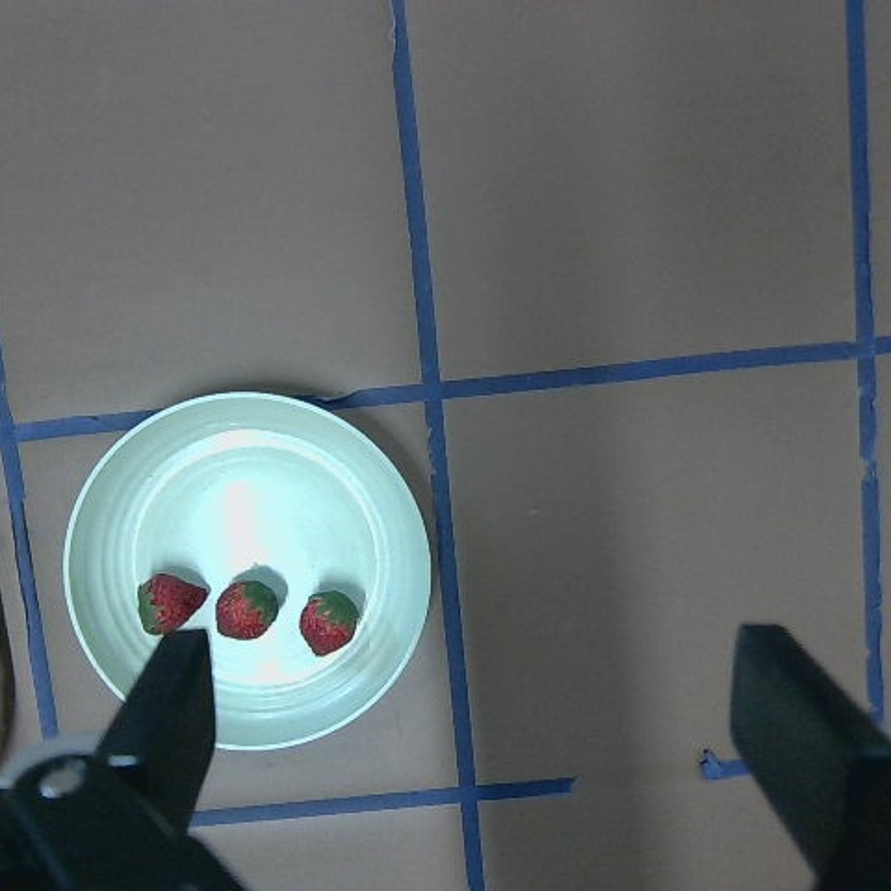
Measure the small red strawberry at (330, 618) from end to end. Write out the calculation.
Actual span ≈ 3.1 cm
Opposite edges: (308, 641), (349, 600)
Span in the image = √((349 - 308)² + (641 - 600)²) = 58 px
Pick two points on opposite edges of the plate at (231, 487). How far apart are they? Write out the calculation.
Actual span ≈ 19.6 cm
Opposite edges: (85, 486), (412, 647)
Span in the image = √((412 - 85)² + (647 - 486)²) = 364 px
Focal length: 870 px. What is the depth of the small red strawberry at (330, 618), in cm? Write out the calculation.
Depth = focal length × actual span / span in the image = 870 × 3.1 / 58 = 46.5 cm
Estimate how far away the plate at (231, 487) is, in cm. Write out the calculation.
Depth = focal length × actual span / span in the image = 870 × 19.6 / 364 = 46.8 cm
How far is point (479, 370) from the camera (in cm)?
47.7
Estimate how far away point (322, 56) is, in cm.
45.6
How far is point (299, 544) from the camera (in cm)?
48.5
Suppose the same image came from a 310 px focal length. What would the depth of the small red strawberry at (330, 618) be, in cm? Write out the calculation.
Depth = focal length × actual span / span in the image = 310 × 3.1 / 58 = 16.6 cm
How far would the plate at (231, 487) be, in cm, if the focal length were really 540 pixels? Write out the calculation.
Depth = focal length × actual span / span in the image = 540 × 19.6 / 364 = 29.1 cm
